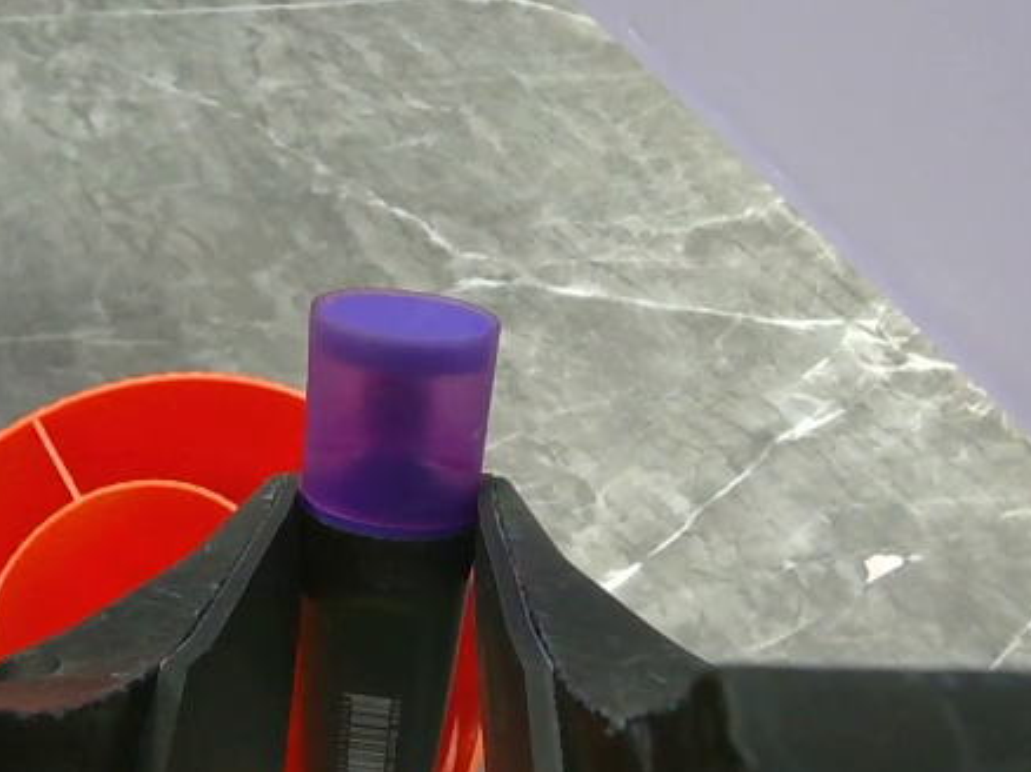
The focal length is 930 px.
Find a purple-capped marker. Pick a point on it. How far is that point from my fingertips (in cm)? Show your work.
Where the fingertips would meet: pixel (387, 500), depth ≈ 14.9 cm
Purple-capped marker: pixel (398, 361), depth ≈ 12.3 cm
Ahead = object depth − fingertip depth = 12.3 − 14.9 = -2.6 cm
Right of the fingertips ≈ 0.2 cm
Down from the fingertips ≈ -2.2 cm
Distance = √(ahead² + right² + down²) = √((-2.6)² + 0.2² + (-2.2)²) = 3.4 cm
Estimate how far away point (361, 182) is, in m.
0.43
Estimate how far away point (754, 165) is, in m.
0.44
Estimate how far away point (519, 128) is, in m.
0.46
